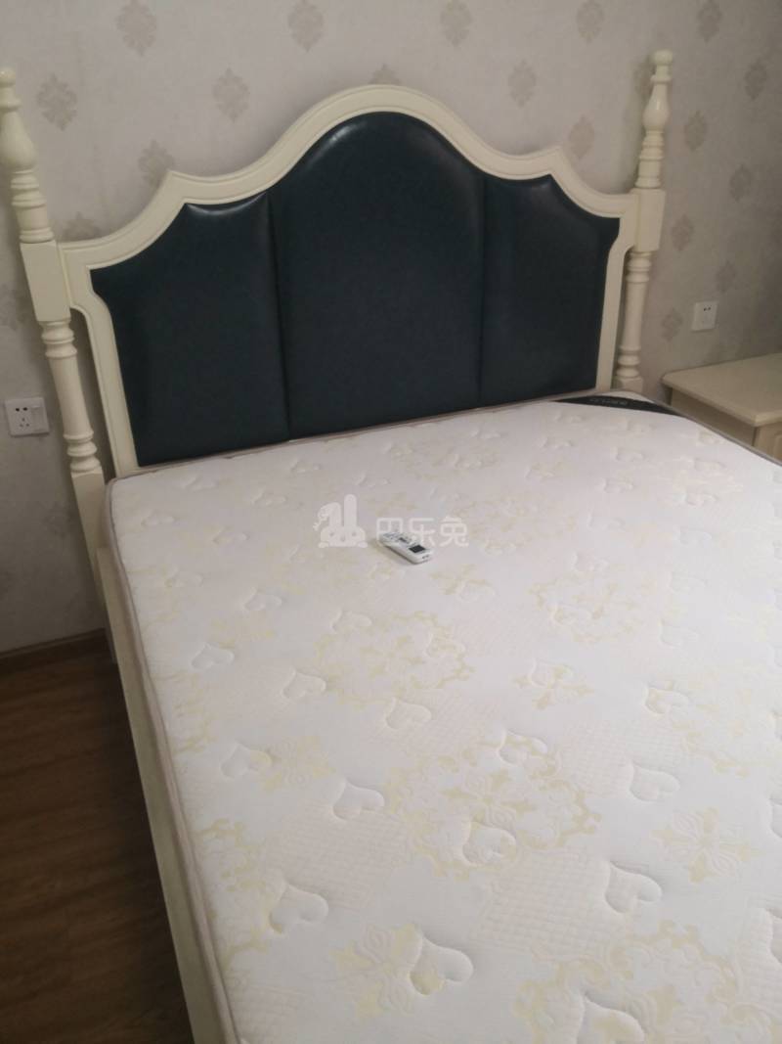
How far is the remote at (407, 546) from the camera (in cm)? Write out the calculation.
Edges: (381, 534), (428, 560)
True span: about 10.6 cm
Span in pixels = sqrt((428 - 381)^2 + (560 - 534)^2) = 54 px
Focal length: about 810 px
Depth = focal length * true span / span in pixels = 810 * 10.6 / 54 = 159.0 cm
